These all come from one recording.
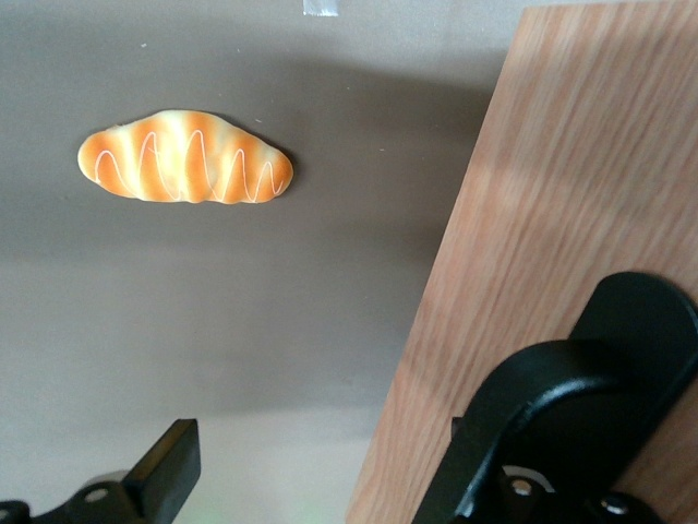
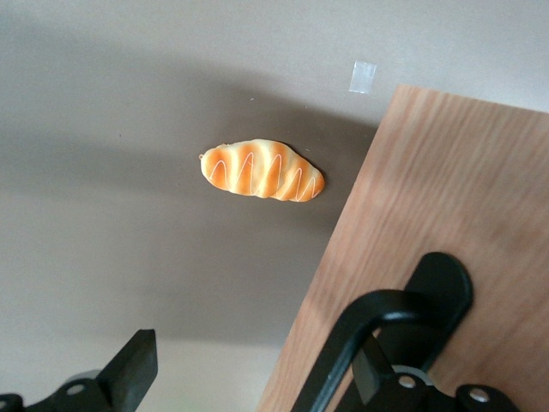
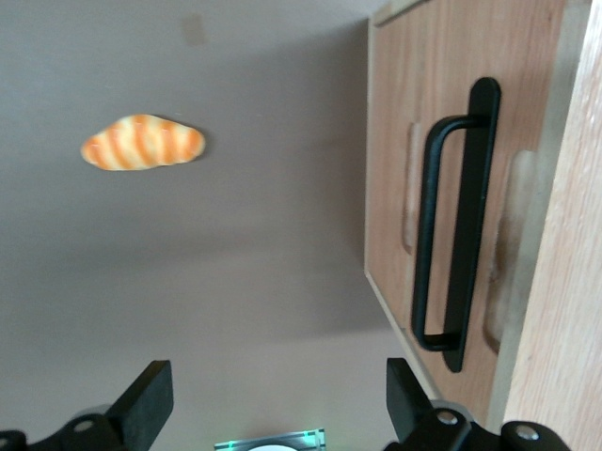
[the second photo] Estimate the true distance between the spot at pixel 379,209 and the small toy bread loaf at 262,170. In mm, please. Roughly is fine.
About 180mm.
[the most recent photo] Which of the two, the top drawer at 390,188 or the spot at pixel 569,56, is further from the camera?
The top drawer at 390,188.
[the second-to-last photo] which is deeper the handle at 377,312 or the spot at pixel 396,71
The spot at pixel 396,71.
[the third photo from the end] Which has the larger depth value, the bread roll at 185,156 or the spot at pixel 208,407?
The spot at pixel 208,407.
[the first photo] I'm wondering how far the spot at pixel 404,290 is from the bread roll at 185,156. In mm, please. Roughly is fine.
About 231mm.
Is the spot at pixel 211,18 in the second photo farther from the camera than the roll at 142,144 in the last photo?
No.
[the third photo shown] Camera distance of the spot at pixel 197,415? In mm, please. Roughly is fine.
About 615mm.
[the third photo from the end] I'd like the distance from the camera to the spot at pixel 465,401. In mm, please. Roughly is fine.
About 165mm.
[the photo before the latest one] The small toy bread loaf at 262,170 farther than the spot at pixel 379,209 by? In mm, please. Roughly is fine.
About 162mm.
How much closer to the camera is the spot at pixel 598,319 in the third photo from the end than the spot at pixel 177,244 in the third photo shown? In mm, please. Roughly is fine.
388mm.
